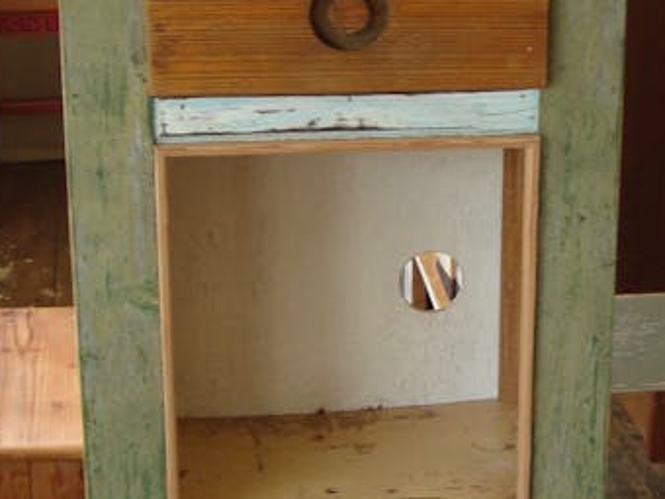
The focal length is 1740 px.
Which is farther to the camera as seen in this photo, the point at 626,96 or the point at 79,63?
the point at 626,96

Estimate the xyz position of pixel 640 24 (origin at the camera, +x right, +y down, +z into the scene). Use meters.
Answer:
(0.39, -0.29, 2.20)

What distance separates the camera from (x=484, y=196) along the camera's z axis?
1737 millimetres

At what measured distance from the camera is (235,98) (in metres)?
1.40

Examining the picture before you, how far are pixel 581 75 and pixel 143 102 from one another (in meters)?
0.36

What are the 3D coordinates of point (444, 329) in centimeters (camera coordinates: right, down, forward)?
(12, 8, 178)

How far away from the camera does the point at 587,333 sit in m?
1.52

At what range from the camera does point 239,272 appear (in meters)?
1.73

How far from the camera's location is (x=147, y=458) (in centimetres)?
152

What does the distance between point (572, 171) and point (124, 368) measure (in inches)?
16.3

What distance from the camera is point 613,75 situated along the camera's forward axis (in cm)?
144

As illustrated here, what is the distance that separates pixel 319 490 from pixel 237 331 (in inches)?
8.0

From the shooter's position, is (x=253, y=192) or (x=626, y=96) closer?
(x=253, y=192)

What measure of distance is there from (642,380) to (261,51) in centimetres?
111

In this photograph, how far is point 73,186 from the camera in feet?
4.69

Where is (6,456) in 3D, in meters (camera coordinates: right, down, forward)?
(-0.43, 0.27, 2.33)

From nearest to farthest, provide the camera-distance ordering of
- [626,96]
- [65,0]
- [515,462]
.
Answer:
1. [65,0]
2. [515,462]
3. [626,96]

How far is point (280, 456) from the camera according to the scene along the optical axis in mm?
1706

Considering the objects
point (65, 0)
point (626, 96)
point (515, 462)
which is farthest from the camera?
point (626, 96)

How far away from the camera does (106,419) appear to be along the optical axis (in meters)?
1.50

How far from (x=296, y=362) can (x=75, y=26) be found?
523 millimetres

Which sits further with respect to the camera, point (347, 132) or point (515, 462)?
point (515, 462)

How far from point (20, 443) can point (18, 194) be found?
2.20 m
